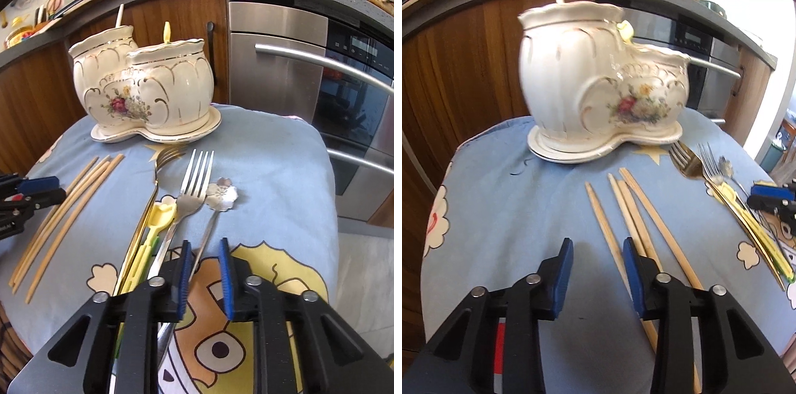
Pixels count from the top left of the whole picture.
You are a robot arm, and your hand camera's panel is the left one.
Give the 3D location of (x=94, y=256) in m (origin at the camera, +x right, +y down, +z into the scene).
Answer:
(-0.085, 0.048, 0.131)

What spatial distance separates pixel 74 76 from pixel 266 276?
0.275 metres

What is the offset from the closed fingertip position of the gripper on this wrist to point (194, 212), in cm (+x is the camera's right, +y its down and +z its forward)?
(-1.0, -2.7, 2.2)

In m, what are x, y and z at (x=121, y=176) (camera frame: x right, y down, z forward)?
(-0.081, -0.022, 0.189)

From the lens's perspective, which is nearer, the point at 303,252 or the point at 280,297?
the point at 280,297

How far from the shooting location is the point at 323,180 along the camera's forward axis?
6.17 inches

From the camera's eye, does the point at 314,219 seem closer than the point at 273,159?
Yes

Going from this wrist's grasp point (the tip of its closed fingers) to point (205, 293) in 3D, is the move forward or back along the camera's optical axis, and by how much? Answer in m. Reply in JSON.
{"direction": "back", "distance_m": 0.020}

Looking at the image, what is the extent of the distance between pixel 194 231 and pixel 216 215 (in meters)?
0.022

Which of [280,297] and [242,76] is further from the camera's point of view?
[242,76]

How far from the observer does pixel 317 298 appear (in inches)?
2.29

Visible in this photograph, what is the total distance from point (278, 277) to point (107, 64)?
9.72 inches

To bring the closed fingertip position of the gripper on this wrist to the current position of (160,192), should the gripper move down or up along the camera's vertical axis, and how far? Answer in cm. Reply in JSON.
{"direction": "up", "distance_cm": 4.3}

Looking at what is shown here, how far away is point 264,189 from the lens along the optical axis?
157mm

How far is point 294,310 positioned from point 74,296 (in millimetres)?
149

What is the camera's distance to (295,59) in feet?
0.867

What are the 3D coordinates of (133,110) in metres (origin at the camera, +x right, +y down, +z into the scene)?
(-0.071, -0.094, 0.181)

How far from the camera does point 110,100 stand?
17.1 cm

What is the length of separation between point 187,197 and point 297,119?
247 millimetres

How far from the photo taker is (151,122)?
0.182 metres

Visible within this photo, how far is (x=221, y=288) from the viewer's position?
109mm

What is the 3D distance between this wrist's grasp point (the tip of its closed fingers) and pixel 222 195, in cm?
5.1

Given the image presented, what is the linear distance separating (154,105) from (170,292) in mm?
156

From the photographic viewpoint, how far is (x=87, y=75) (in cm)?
14.5

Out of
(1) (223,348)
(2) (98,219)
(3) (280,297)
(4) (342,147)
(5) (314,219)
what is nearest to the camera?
(3) (280,297)

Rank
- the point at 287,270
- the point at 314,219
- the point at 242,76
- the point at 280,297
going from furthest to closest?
1. the point at 242,76
2. the point at 314,219
3. the point at 287,270
4. the point at 280,297

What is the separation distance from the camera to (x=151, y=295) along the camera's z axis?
0.224ft
